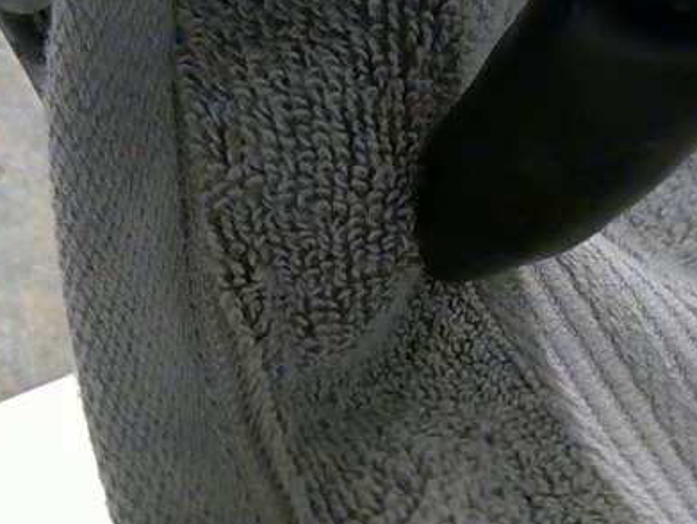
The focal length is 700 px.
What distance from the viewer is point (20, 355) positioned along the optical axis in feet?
1.83

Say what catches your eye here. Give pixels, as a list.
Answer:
- towel [343, 417]

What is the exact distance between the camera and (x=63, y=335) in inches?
22.51

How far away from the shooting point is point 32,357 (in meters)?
0.56

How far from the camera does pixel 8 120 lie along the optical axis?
0.54 m

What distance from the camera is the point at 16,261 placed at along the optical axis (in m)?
0.55
